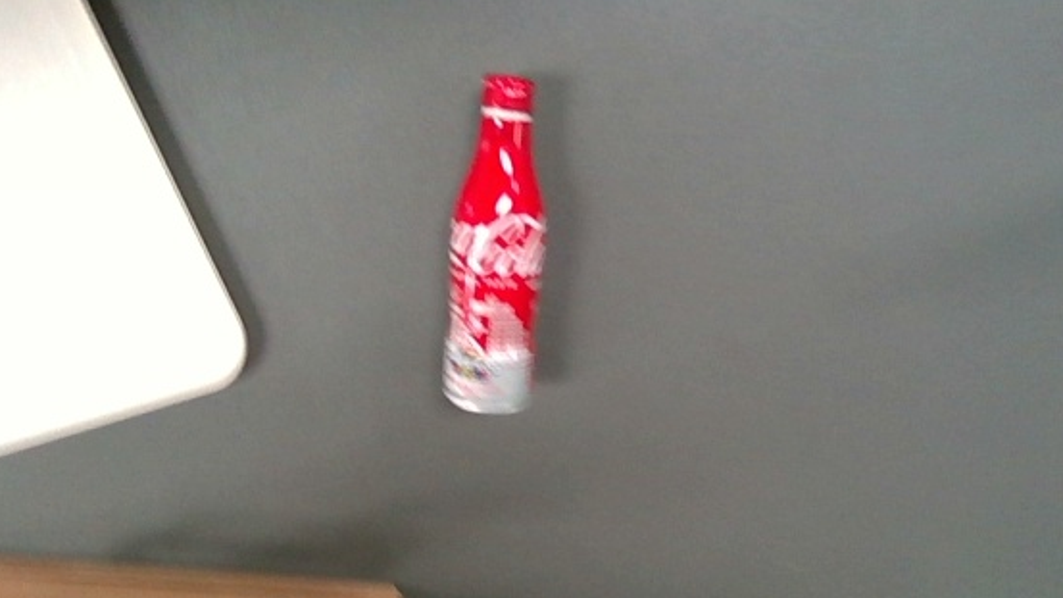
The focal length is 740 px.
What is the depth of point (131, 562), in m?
0.522
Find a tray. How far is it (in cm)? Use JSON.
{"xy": [74, 274], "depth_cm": 44.8}
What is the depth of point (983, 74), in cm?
42.2
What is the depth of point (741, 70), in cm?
41.9
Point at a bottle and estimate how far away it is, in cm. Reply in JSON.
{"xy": [493, 247], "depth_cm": 40.1}
